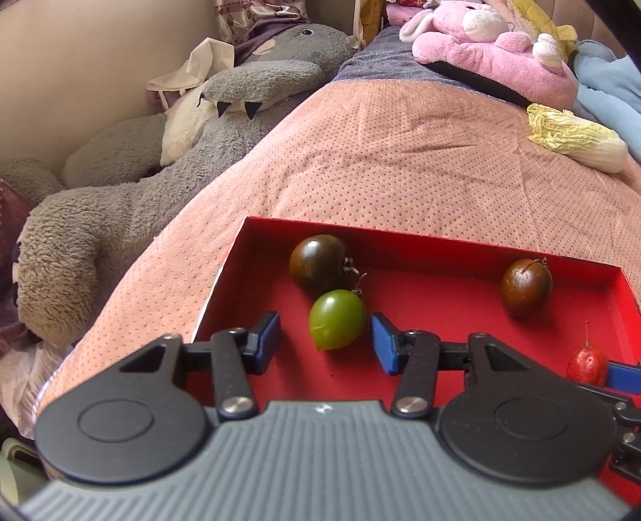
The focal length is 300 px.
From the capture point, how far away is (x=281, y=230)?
190 millimetres

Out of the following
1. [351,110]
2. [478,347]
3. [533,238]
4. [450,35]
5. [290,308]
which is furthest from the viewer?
[450,35]

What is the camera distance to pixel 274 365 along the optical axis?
15.6 cm

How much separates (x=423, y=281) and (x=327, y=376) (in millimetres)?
92

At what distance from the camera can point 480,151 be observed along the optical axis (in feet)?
1.020

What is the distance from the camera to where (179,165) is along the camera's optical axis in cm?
63.6

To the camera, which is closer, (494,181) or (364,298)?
(364,298)

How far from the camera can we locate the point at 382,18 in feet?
3.106

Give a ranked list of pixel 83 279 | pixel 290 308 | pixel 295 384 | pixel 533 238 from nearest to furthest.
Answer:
1. pixel 295 384
2. pixel 290 308
3. pixel 533 238
4. pixel 83 279

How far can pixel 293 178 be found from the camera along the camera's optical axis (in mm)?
265

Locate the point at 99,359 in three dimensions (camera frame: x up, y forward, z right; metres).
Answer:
(-0.078, 0.152, -0.157)

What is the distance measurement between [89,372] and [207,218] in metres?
0.164

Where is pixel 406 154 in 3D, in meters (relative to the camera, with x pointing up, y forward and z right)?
(0.096, 0.291, 0.084)

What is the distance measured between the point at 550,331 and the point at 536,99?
0.446 m

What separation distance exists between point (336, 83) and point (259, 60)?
2.330 ft

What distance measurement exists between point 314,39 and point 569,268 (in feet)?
3.824

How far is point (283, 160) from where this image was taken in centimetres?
28.2

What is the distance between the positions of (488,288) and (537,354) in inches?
2.47

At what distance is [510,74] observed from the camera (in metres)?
0.388

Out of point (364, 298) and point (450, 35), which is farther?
point (450, 35)

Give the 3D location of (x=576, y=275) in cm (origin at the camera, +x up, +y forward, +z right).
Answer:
(-2.4, 18.6, 21.3)

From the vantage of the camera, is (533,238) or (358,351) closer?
(358,351)

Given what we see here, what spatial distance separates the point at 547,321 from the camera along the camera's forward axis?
0.175m
